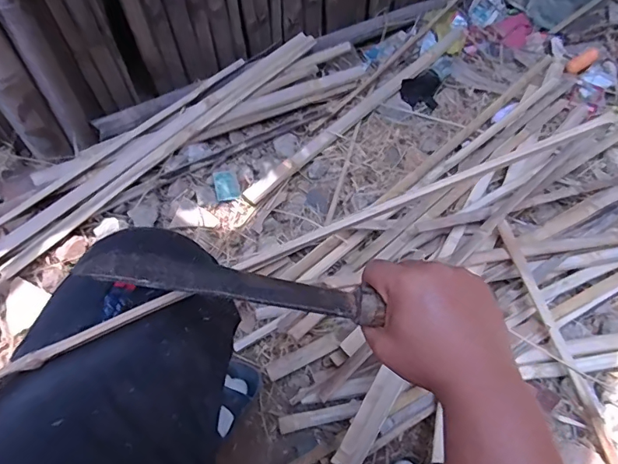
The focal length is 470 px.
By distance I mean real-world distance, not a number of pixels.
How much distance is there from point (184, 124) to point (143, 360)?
0.667 meters

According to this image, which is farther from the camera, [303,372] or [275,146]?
[275,146]

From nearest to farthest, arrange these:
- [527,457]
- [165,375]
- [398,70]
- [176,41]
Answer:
[527,457], [165,375], [176,41], [398,70]

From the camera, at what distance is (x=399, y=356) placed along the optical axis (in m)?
0.347

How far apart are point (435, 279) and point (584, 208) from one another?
0.698 m

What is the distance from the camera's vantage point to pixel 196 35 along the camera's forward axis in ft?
3.249

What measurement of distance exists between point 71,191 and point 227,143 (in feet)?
1.046

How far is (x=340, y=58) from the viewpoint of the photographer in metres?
1.141

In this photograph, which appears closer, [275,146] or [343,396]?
[343,396]

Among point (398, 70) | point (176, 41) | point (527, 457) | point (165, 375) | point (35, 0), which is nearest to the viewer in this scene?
point (527, 457)

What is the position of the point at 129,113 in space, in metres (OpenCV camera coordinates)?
(-0.362, -0.240, 0.958)

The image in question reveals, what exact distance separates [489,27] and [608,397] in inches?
37.93

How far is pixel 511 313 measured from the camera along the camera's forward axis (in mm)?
815

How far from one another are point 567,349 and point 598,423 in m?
0.112

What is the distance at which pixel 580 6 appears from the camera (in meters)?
1.315

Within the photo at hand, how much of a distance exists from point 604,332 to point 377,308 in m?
0.651

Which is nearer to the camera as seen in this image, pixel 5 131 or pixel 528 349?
pixel 528 349

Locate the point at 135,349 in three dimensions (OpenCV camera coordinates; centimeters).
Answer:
(-14.5, 9.8, 39.5)

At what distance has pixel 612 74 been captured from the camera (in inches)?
47.16

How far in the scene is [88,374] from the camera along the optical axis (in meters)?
0.383

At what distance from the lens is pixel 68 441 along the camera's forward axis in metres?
0.373

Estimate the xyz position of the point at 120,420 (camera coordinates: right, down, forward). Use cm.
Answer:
(-15.4, 15.4, 38.7)

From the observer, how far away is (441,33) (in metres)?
1.258
